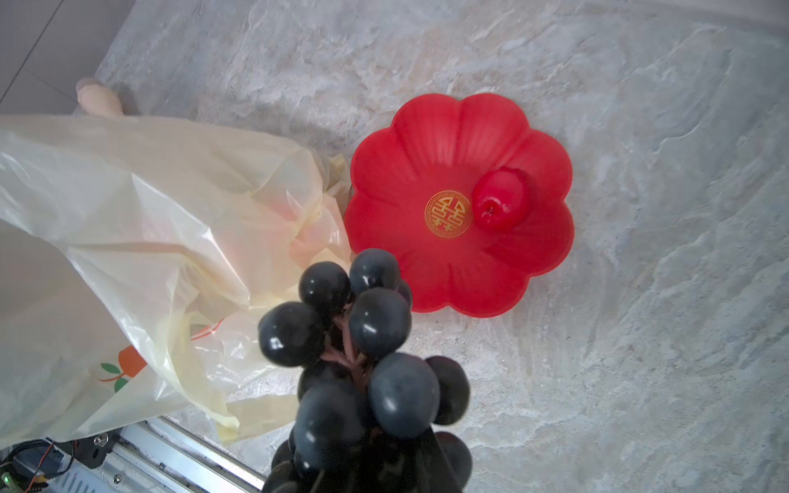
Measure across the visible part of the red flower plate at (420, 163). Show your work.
Real size ≈ 23.4 cm
Edge pixels: (388, 128), (535, 275)
Size in pixels = √((535 - 388)² + (275 - 128)²) = 208 px
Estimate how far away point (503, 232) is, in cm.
33.1
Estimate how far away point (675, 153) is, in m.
0.34
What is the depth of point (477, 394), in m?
0.32
